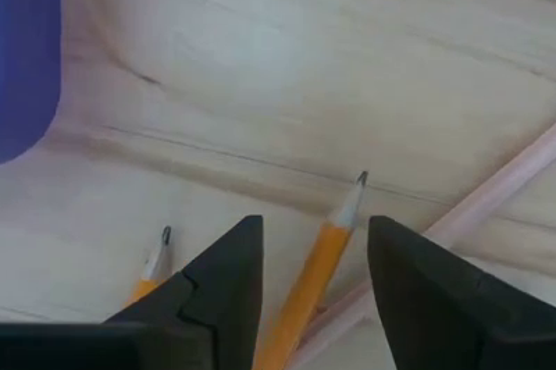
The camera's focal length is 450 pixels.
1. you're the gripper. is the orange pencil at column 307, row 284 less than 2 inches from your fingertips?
Yes
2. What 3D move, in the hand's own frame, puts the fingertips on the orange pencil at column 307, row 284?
Left 0.1 inches, down 0.8 inches, forward 0.2 inches
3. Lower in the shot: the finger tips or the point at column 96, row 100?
The finger tips
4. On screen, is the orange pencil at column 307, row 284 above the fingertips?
No
